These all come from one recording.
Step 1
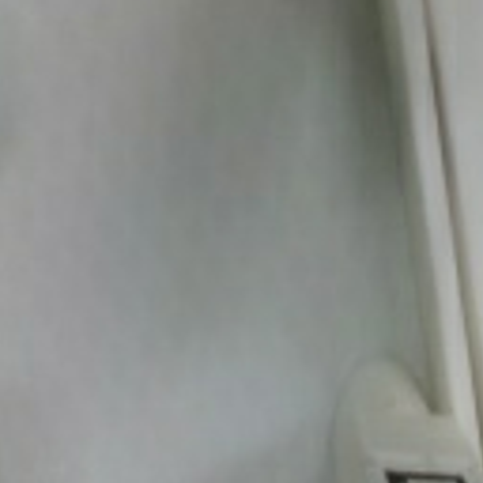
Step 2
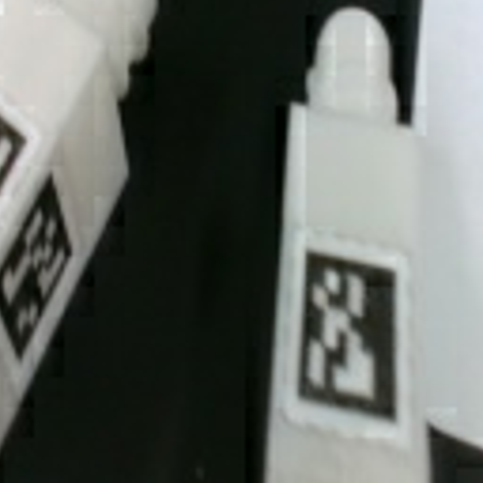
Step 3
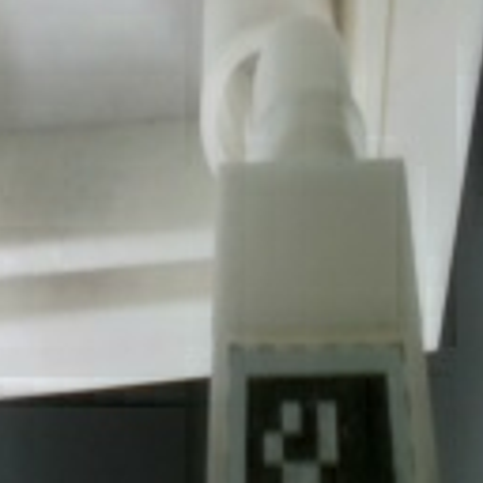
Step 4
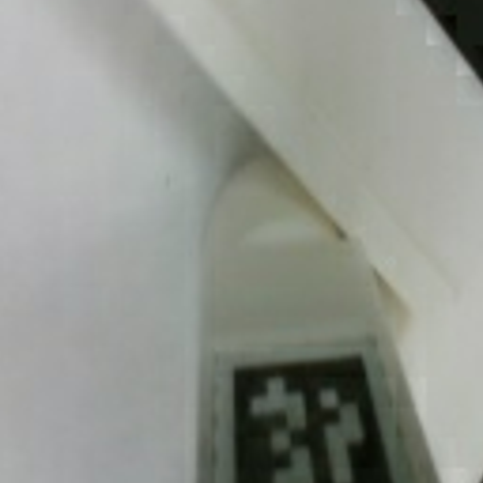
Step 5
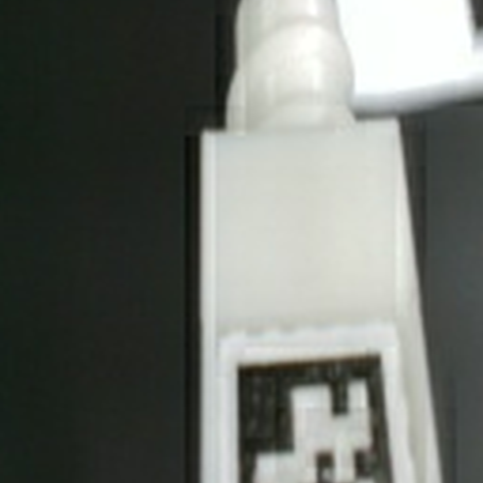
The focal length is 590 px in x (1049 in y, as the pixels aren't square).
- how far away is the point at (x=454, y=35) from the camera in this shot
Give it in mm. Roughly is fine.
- The range from the camera to the point at (x=454, y=35) is 246 mm.
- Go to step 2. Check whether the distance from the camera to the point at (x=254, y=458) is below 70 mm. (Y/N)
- N.
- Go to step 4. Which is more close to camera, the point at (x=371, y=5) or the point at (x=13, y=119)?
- Of the point at (x=371, y=5) and the point at (x=13, y=119), the one in front from the camera's view is the point at (x=371, y=5).
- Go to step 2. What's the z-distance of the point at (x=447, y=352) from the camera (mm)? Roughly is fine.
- The distance from the camera to the point at (x=447, y=352) is 152 mm.
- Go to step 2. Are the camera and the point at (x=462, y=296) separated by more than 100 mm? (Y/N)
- Y.
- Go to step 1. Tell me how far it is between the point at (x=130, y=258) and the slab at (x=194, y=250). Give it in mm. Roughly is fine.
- The straight-line distance between the point at (x=130, y=258) and the slab at (x=194, y=250) is 20 mm.
